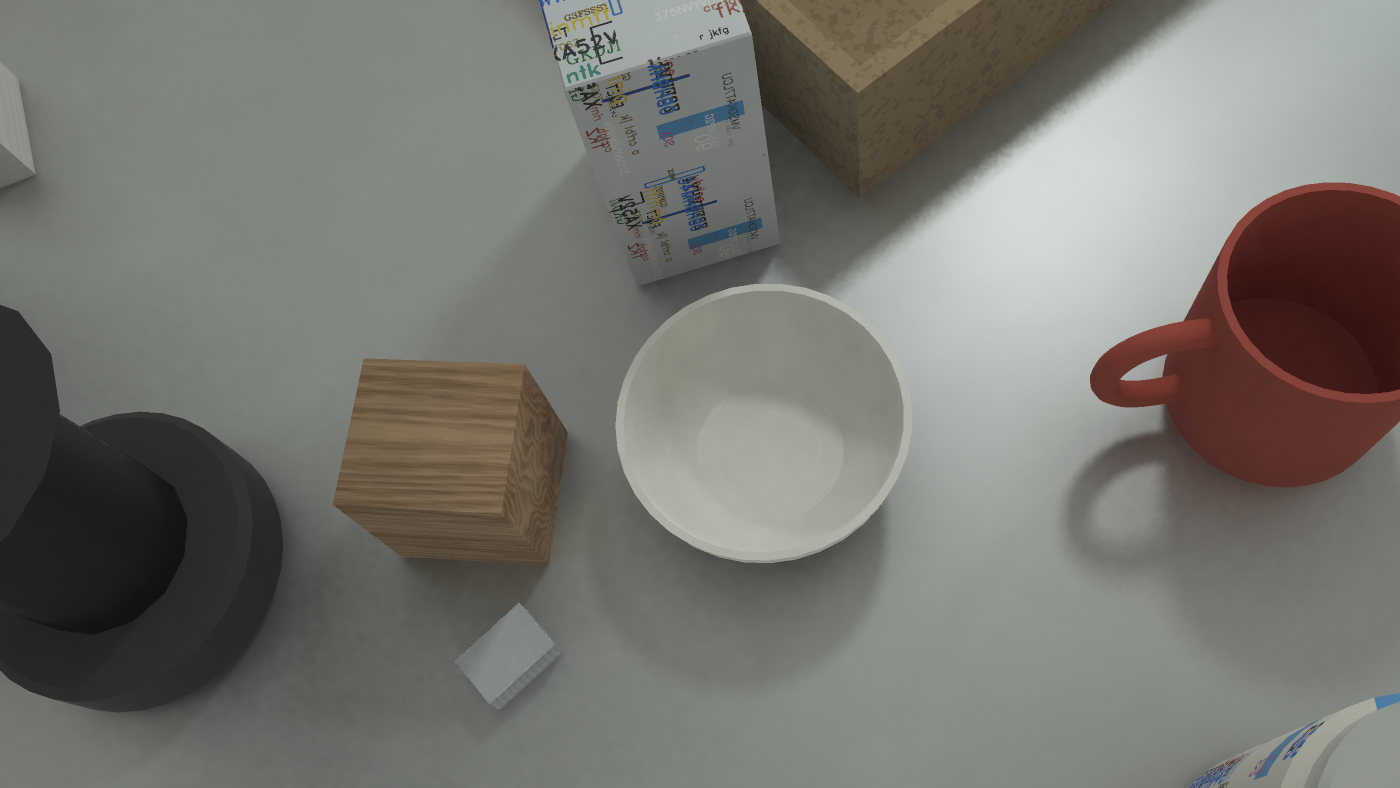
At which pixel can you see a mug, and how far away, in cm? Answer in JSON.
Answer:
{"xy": [1303, 321], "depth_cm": 48.3}

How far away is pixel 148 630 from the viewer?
461mm

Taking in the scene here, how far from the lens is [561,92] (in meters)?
0.575

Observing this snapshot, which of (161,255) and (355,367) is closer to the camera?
(355,367)

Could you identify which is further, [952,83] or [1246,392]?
[952,83]

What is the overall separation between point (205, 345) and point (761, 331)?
0.815 feet

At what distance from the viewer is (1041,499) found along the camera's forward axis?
1.553ft

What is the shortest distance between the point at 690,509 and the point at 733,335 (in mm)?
72

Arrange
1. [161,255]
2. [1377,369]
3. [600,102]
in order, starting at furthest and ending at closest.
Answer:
1. [161,255]
2. [1377,369]
3. [600,102]

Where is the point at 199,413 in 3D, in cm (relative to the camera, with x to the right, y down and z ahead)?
(-21.5, 0.8, 53.4)

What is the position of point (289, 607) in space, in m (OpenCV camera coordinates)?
(-0.164, 0.085, 0.495)

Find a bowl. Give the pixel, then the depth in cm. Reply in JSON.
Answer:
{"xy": [764, 422], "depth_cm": 49.5}

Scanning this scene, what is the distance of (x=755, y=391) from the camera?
50.1 cm

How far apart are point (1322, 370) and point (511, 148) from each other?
1.156ft

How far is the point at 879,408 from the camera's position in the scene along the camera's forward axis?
47.4 centimetres

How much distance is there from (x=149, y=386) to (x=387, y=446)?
16.7cm

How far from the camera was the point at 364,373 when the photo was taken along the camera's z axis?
0.452m

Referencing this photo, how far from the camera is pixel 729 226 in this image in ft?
1.660

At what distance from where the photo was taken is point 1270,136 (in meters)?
0.520
